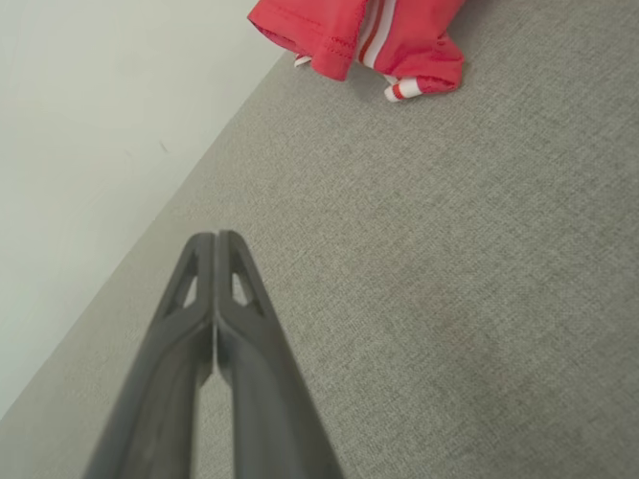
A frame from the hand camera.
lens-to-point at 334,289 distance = 0.236 meters
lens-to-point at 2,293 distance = 0.621 meters
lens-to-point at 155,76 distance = 0.554 meters
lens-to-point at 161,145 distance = 0.597 meters
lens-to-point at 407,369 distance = 0.188 meters
